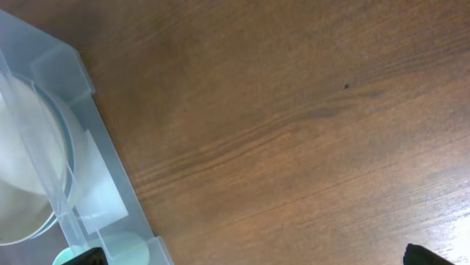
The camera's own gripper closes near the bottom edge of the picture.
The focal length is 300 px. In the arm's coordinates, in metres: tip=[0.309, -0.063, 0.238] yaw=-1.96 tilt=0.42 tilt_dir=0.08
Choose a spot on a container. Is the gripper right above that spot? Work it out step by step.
Container: at (31, 61)
Where the gripper would land: (293, 175)
Error right in the image ≈ -0.338 m
Error up in the image ≈ 0.140 m
Image right, in the arm's axes = (cos(yaw), sin(yaw)) = (cos(-1.96), sin(-1.96)) = (-0.379, -0.925)
Image up, in the arm's axes = (-sin(yaw), cos(yaw)) = (0.925, -0.379)
Move = error right × image right + error up × image up = -0.338 × (-0.379, -0.925) + 0.140 × (0.925, -0.379) = (0.258, 0.260) m
Target = tip + move = (0.309, -0.063) + (0.258, 0.260) = (0.567, 0.197) m
Length of the move = √(0.258² + 0.260²) = 0.366 m
Lined up (within 0.02 m)? 0.366 ≥ 0.02, so no
